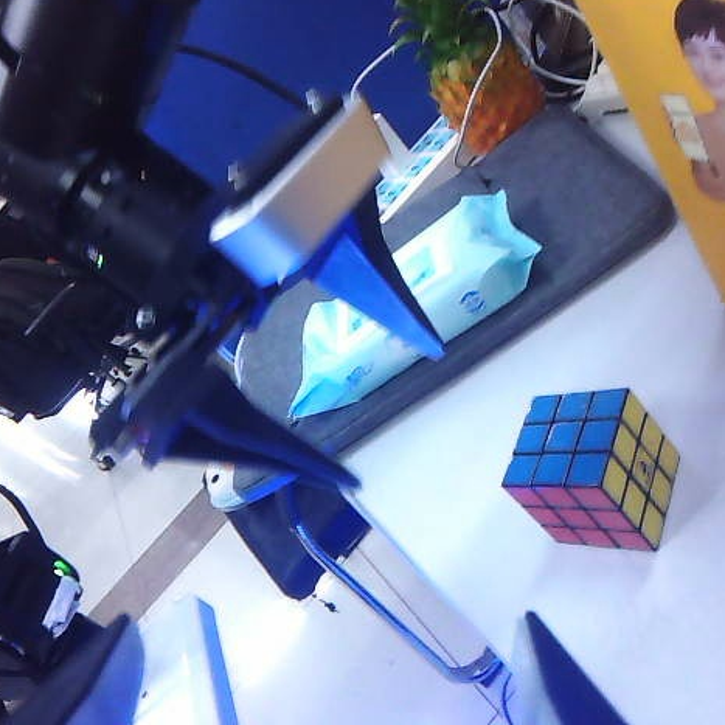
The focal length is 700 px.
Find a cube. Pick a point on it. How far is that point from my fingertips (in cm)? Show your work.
Where the fingertips would meet: pixel (329, 625), depth ≈ 9.6 cm
Cube: pixel (592, 469), depth ≈ 32.6 cm
Forward = object depth - fingertip depth = 32.6 - 9.6 = 23.0 cm
Right of the fingertips ≈ 10.0 cm
Down from the fingertips ≈ 1.8 cm
Straight-line distance = √(forward² + right² + down²) = √(23.0² + 10.0² + 1.8²) = 25.1 cm
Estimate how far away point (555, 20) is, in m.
0.701
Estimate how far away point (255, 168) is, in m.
0.209
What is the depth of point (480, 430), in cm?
48.7
